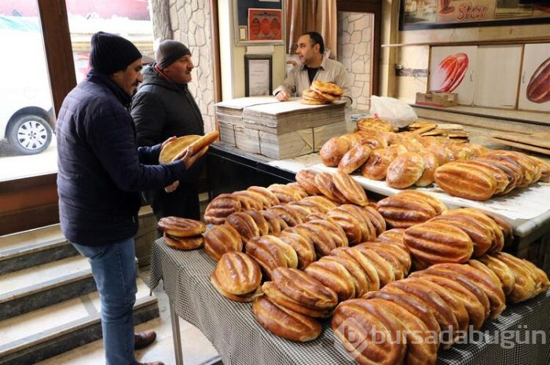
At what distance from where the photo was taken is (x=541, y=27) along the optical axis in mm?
5164

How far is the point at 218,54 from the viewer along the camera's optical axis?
365cm

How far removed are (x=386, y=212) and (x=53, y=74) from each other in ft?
10.2

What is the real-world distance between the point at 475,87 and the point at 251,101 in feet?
14.2

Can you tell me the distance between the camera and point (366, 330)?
1.11m

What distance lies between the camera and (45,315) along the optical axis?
10.1ft

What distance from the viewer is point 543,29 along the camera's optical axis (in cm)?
516

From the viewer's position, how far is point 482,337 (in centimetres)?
124

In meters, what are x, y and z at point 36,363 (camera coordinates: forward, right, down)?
(2.81, -1.65, 1.25)

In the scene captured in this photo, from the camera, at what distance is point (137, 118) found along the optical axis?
8.96 feet

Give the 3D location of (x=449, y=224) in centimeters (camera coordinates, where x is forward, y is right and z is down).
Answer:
(147, 63, 15)

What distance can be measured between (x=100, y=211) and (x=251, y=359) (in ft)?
3.67

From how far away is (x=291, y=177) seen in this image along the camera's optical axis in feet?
8.18

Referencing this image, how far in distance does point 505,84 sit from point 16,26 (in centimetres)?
581

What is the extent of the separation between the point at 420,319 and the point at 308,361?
337 mm

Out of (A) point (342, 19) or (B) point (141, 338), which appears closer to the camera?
(B) point (141, 338)

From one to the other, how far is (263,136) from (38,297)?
212 cm

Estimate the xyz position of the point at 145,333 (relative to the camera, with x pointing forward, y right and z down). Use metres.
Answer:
(2.97, -0.95, 1.10)

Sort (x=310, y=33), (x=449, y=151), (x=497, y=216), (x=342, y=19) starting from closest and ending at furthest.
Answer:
(x=497, y=216)
(x=449, y=151)
(x=310, y=33)
(x=342, y=19)

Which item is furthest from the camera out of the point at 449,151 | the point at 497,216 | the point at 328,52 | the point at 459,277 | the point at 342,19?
the point at 342,19

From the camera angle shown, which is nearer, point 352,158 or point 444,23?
point 352,158

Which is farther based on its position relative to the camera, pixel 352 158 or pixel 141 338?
pixel 141 338

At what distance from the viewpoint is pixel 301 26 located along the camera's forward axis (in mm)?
5559
